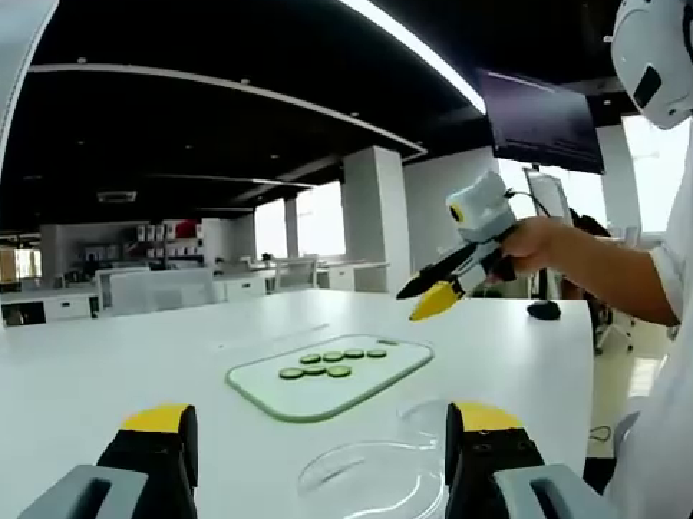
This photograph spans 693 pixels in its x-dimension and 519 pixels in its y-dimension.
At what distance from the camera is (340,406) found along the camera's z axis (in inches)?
11.93

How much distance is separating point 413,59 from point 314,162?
2.981 m

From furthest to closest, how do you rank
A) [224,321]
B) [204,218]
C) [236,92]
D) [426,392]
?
[204,218]
[236,92]
[224,321]
[426,392]

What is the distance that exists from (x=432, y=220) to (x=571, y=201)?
2635 mm

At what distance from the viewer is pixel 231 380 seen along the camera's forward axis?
1.218ft

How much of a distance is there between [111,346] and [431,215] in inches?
216.69

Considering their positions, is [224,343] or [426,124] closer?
[224,343]

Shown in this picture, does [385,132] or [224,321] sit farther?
[385,132]

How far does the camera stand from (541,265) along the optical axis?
1.105 feet

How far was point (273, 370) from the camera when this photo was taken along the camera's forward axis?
1.344 feet

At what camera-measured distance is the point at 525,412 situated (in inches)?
9.45

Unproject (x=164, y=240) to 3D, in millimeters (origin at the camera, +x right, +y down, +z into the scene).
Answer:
(-3519, -380, 5120)

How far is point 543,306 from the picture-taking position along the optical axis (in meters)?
0.589

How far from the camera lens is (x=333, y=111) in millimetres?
3444

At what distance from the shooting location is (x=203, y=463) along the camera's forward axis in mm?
192

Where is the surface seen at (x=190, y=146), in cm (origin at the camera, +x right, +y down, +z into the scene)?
(-229.1, -168.9, 385.1)

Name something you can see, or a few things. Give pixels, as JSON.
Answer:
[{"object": "white counter", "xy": [23, 412]}]

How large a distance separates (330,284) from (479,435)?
10.941ft
